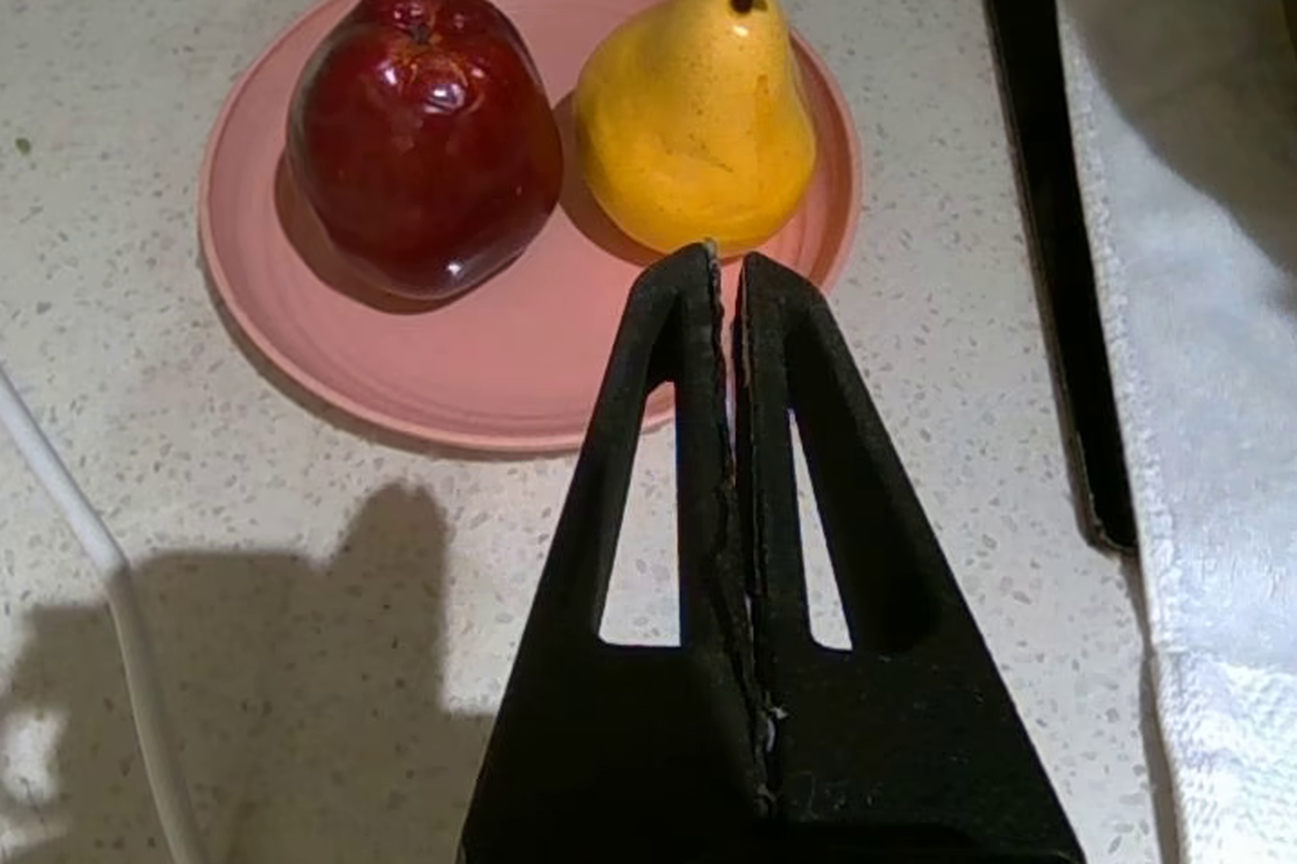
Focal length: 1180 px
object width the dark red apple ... 72 millimeters
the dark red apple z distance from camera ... 278 millimeters
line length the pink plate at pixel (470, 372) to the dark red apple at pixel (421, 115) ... 77 millimeters
